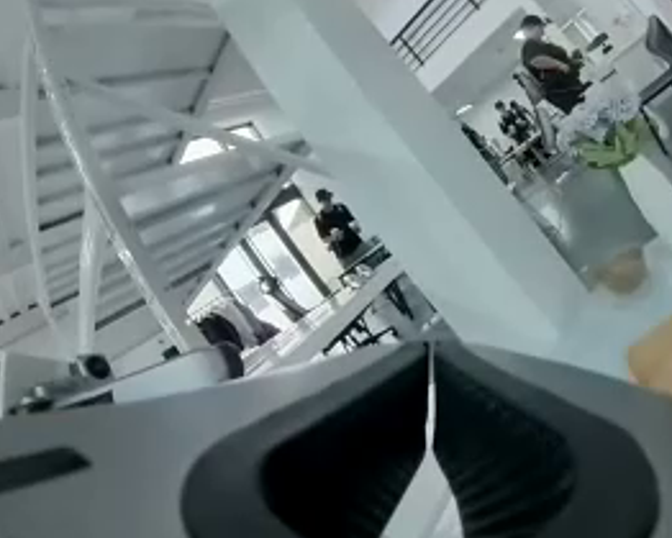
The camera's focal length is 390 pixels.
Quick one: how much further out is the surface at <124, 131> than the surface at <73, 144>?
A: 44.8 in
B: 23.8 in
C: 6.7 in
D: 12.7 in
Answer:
B
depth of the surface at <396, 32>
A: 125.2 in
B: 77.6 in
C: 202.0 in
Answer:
C
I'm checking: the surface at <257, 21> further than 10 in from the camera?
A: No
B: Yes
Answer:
B
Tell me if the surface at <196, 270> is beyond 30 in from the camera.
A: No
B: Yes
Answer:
B
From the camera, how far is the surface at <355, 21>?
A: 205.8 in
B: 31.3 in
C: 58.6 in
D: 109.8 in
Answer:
B
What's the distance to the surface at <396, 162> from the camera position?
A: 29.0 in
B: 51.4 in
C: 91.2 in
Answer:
A
